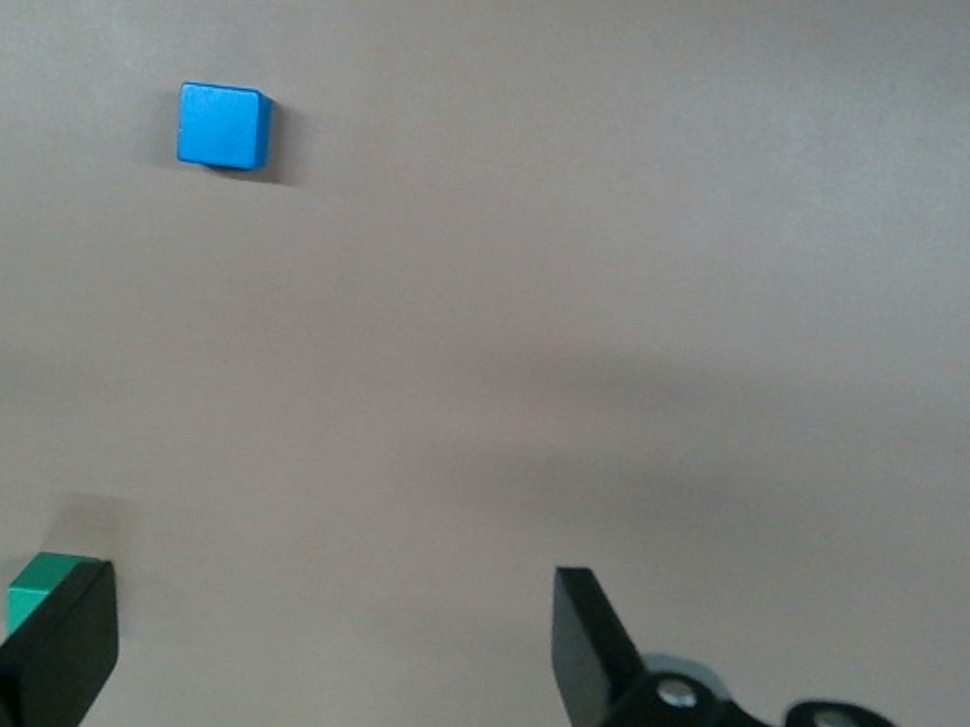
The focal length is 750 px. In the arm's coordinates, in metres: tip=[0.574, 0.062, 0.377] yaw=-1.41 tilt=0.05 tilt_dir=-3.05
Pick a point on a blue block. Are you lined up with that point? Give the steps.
Blue block: at (226, 120)
Going straight down, the gripper lands at: (373, 310)
Offset right in the picture ≈ -0.089 m
Offset up in the picture ≈ 0.131 m
Picture right, in the arm's axes = (cos(yaw), sin(yaw)) = (cos(-1.41), sin(-1.41)) = (0.160, -0.987)
Picture up, in the arm's axes = (-sin(yaw), cos(yaw)) = (0.987, 0.160)
Move = offset right * picture right + offset up * picture up = -0.089 * (0.160, -0.987) + 0.131 * (0.987, 0.160) = (0.115, 0.109) m
Goal = tip + move = (0.574, 0.062) + (0.115, 0.109) = (0.689, 0.171) m
Length of the move = sqrt(0.115^2 + 0.109^2) = 0.158 m
Lined up (within 0.02 m)? 0.158 >= 0.02, so no
